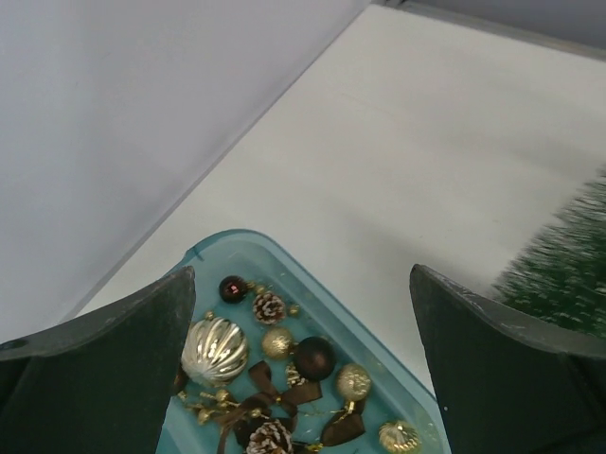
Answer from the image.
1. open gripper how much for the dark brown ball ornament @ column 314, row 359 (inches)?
Best guess: 1.8 inches.
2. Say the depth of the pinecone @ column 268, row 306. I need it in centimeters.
Somewhere near 43.9 centimeters.
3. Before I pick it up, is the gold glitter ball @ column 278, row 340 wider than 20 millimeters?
yes
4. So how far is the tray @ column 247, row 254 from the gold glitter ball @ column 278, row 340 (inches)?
Approximately 4.3 inches.
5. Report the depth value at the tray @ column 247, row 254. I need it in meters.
It's about 0.456 meters away.
